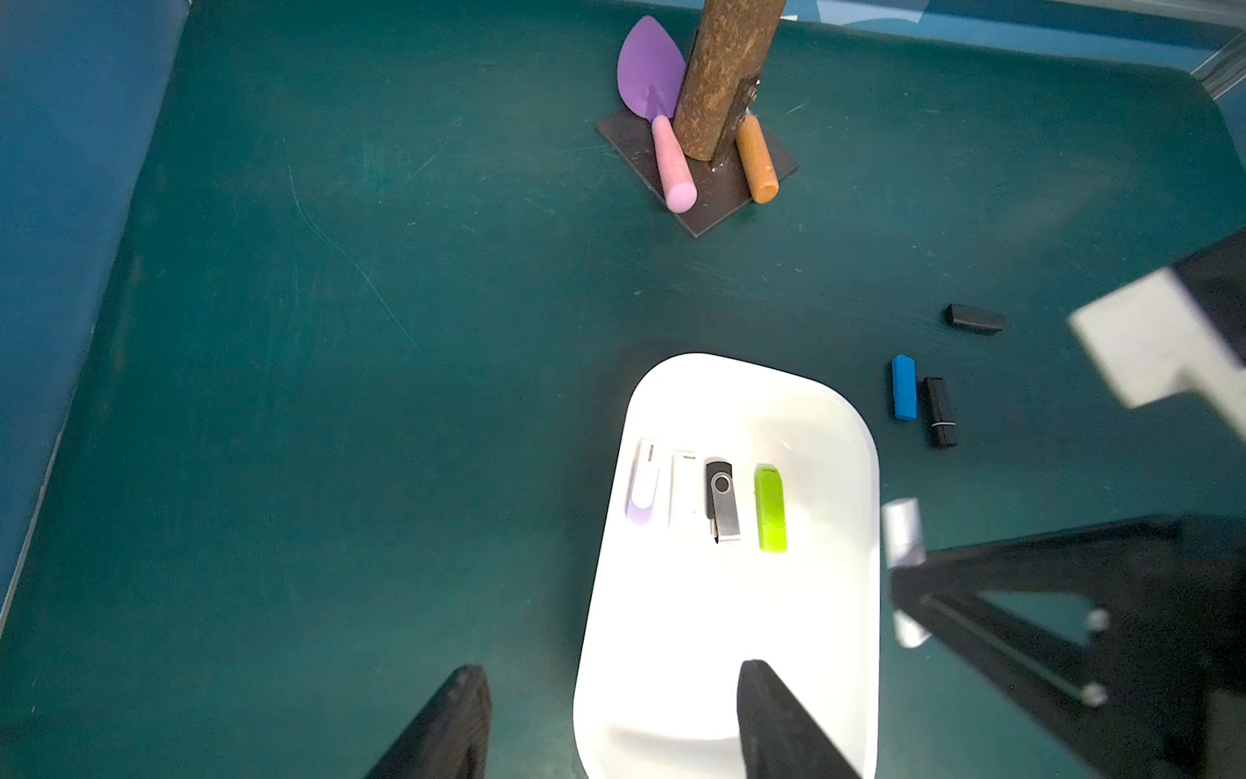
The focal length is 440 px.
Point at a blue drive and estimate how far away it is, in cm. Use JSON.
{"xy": [903, 387], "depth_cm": 35.5}
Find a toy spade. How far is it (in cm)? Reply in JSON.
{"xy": [650, 73], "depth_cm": 39.6}
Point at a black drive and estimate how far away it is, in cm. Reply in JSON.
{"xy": [939, 410], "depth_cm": 35.3}
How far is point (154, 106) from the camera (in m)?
0.350
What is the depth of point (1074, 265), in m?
0.417
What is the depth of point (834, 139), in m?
0.425
